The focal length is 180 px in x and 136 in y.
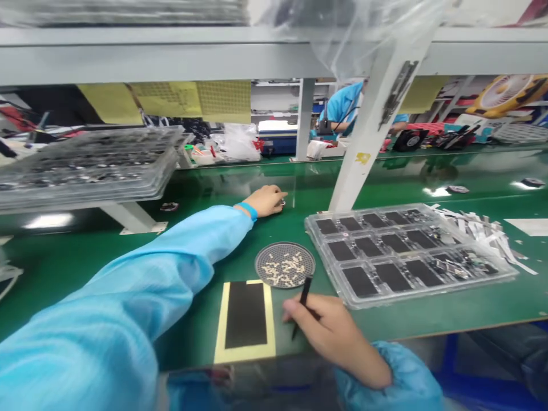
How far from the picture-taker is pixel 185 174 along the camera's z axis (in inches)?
29.81

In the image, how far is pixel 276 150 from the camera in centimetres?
78.6

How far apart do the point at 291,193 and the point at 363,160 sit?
0.67 meters

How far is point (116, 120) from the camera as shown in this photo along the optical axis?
1.884 feet

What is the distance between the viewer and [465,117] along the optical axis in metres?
0.88

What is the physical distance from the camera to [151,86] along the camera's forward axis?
0.52 m

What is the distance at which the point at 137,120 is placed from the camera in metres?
0.58

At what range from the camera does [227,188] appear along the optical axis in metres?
0.91

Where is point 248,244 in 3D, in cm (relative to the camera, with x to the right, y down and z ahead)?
(-5.6, 11.3, 39.5)

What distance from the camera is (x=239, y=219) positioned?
31.7 centimetres

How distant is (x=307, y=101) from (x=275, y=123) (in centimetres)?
26.8

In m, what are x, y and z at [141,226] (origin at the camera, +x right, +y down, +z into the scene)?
(-0.317, 0.068, 0.437)

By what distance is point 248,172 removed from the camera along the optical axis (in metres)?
0.89

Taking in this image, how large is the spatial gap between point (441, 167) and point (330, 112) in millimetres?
778

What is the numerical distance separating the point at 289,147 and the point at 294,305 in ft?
2.45

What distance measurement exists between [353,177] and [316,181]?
546 millimetres

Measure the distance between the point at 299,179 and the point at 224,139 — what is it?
1.403 feet

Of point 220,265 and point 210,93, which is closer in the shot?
point 220,265

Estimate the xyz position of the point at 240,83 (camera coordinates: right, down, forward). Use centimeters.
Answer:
(-9.8, -47.5, 51.5)
